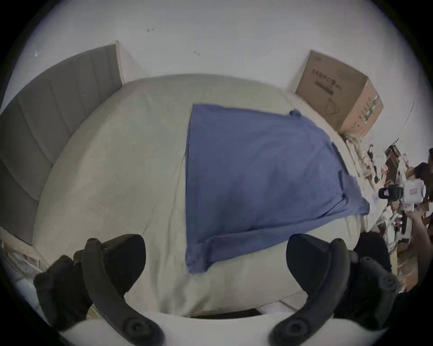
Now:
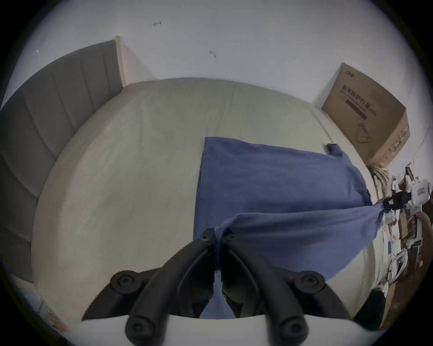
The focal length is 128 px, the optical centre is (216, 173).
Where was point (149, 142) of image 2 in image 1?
[157, 109]
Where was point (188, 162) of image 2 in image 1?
[184, 115]
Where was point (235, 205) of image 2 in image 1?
[213, 130]
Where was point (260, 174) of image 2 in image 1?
[229, 119]
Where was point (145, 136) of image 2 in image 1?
[154, 107]
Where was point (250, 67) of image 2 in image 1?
[228, 62]
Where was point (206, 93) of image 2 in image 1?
[193, 83]
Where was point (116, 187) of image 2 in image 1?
[137, 130]
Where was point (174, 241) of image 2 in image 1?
[176, 146]
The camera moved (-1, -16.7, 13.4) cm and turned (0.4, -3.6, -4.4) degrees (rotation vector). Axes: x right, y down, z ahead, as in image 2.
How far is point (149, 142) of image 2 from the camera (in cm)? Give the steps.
Same point in image 1: (157, 109)
Lens distortion: too large to triangulate
Depth by eye ≈ 26.8 cm
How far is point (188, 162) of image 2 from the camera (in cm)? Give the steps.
Same point in image 1: (184, 115)
Lens distortion: too large to triangulate
Depth by eye ≈ 24.5 cm
